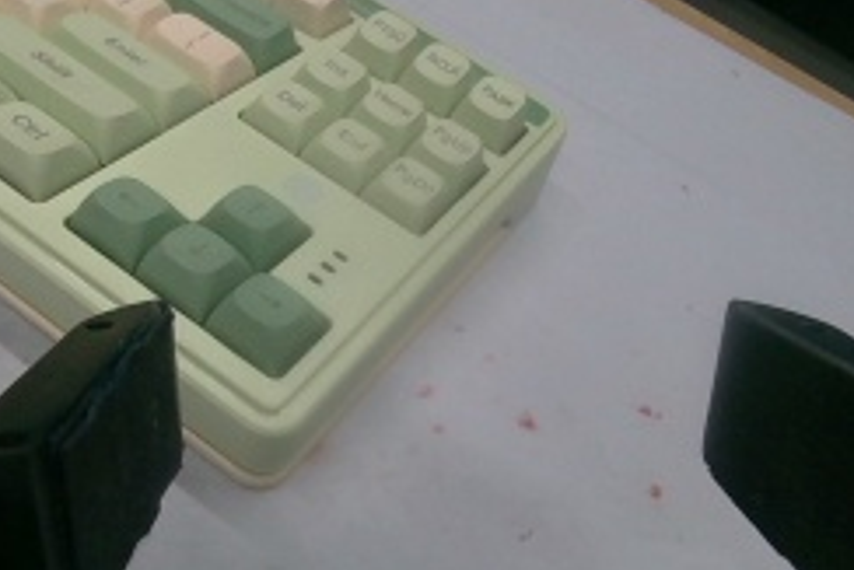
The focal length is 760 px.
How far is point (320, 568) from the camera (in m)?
0.15
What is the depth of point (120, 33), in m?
0.20
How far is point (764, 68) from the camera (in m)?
0.44
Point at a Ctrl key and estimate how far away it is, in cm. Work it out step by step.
Position in the image: (33, 152)
Edges: (9, 179), (54, 121)
Size in the image = sqrt((54 - 9)**2 + (179 - 121)**2) = 73 px
Real size ~ 1.6 cm
Distance from the camera = focal length * real size / size in the image = 760 * 1.6 / 73 = 16.7 cm
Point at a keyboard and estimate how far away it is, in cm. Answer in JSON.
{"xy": [152, 117], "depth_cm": 18.4}
